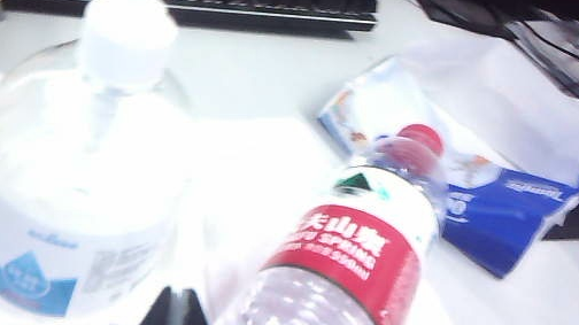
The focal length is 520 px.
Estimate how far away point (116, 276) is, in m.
0.20
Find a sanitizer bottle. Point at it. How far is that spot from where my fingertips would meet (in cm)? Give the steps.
Where the fingertips would meet: pixel (178, 296), depth ≈ 9.5 cm
Sanitizer bottle: pixel (79, 172), depth ≈ 17.5 cm
Forward = object depth - fingertip depth = 17.5 - 9.5 = 8.0 cm
Right of the fingertips ≈ -4.1 cm
Down from the fingertips ≈ -0.9 cm
Distance = sqrt(forward^2 + right^2 + down^2) = sqrt(8.0^2 + (-4.1)^2 + (-0.9)^2) = 9.0 cm
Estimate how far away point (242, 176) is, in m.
0.32
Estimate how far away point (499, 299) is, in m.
0.32
